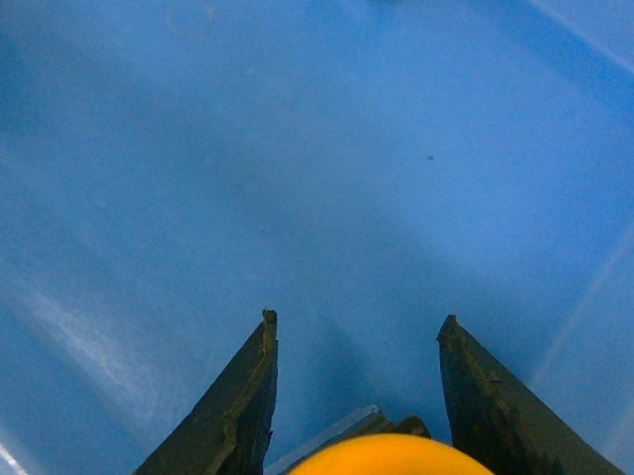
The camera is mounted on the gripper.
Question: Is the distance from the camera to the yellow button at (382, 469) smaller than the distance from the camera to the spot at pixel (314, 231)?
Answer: Yes.

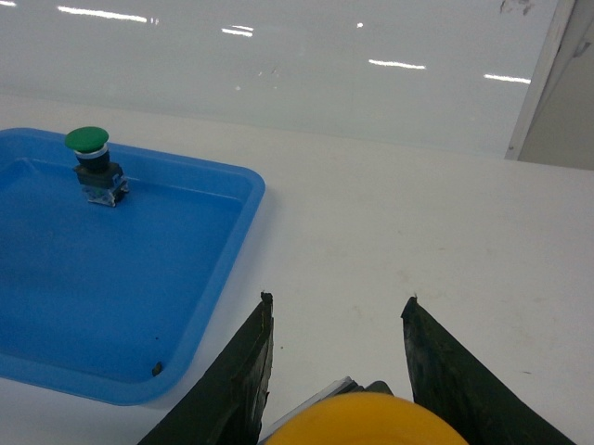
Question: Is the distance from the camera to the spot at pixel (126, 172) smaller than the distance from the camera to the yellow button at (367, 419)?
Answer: No.

